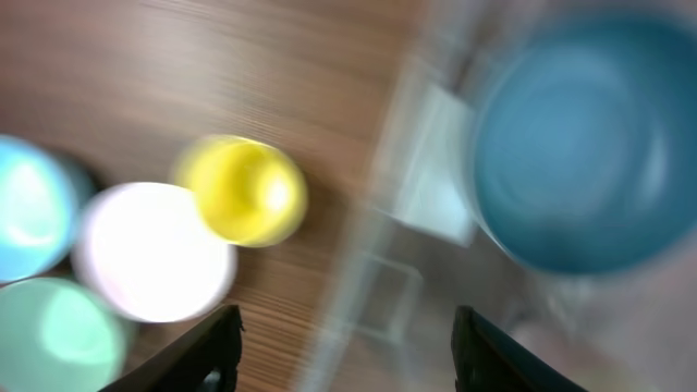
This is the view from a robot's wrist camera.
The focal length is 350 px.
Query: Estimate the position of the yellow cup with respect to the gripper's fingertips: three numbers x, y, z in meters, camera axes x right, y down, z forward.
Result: -0.091, -0.049, 0.211
